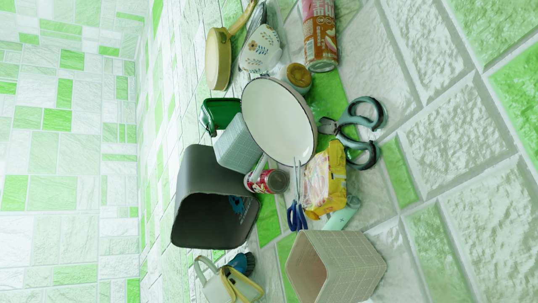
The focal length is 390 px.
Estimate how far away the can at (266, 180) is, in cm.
86.1
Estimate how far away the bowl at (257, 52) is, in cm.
86.4
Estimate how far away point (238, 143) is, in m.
0.874
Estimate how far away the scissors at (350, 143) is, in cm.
63.8
